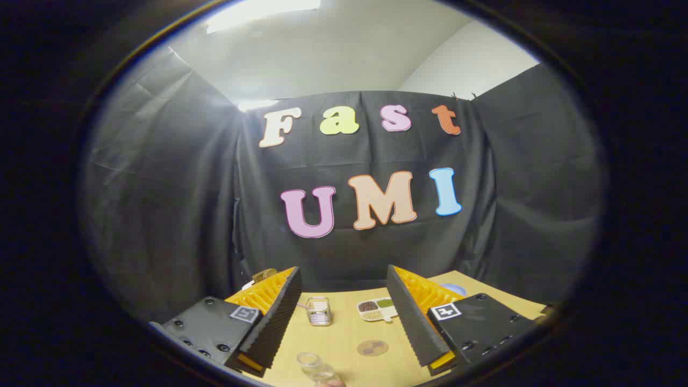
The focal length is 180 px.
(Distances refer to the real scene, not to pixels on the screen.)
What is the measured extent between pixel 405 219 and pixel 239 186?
921mm

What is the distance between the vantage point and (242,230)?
807mm

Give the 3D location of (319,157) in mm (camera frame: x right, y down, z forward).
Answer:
(-158, -259, 903)

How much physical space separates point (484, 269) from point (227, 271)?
1596 mm

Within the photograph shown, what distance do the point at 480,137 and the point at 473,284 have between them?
3.648 feet

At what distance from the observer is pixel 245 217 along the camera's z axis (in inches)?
32.13

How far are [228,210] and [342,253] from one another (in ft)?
2.156

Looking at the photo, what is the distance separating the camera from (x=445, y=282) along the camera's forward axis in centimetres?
63.8

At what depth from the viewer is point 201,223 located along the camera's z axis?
0.618 metres

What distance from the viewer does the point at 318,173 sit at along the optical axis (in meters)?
0.892

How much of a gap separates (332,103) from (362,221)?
844 millimetres

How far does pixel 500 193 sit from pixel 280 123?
150.3 cm

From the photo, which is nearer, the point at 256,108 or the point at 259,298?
the point at 259,298

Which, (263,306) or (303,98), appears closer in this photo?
(263,306)

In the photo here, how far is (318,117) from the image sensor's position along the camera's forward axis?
935mm

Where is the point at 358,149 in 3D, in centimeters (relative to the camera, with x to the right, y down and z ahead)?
(4.8, -31.4, 91.8)

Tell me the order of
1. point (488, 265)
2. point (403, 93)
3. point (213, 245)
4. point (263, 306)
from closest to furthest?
point (263, 306) → point (213, 245) → point (488, 265) → point (403, 93)

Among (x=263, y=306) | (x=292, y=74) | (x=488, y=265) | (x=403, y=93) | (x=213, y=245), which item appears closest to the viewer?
(x=263, y=306)

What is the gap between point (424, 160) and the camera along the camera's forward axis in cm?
93.1

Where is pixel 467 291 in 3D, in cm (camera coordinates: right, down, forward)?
(49.2, 43.5, 50.8)

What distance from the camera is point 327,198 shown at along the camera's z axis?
2.884 feet

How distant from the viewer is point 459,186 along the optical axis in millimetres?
922

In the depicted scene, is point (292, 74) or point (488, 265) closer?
point (488, 265)
